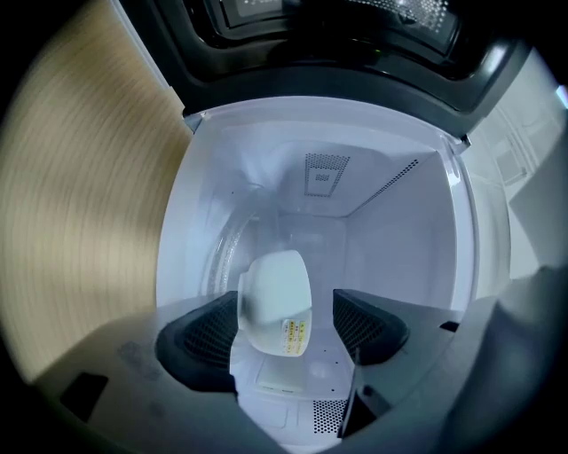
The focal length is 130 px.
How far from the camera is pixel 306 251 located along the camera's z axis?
307mm

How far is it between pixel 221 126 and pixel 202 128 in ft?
0.048

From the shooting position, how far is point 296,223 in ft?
1.044

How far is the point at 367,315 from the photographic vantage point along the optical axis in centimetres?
5.3

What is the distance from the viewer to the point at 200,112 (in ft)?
0.233

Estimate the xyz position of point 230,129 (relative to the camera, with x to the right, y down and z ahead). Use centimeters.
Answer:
(-4.2, -7.3, 8.4)

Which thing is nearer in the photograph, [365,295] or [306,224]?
[365,295]

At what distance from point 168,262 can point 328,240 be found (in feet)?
0.962

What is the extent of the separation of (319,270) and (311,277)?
0.023 metres

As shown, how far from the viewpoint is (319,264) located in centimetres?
29.8

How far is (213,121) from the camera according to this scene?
77 millimetres

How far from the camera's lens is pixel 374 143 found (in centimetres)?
8.1

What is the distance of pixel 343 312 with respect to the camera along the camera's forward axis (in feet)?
0.242

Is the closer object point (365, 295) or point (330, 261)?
point (365, 295)

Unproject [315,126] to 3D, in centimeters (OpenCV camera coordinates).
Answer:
(2.0, -6.7, 7.7)

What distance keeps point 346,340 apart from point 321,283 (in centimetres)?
23.5
